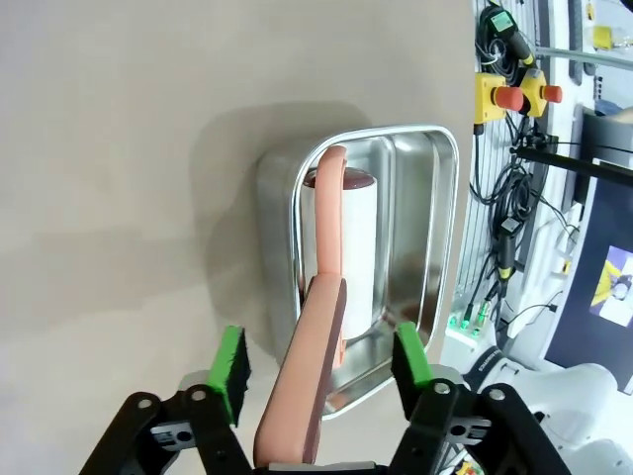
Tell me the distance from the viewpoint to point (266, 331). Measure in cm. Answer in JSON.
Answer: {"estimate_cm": 24.0}
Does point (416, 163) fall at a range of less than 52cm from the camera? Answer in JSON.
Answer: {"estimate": true}
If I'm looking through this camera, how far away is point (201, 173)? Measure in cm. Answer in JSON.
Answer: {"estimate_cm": 17.8}
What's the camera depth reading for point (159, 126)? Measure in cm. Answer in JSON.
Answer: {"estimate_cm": 15.7}
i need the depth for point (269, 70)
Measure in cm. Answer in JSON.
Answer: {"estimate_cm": 18.1}
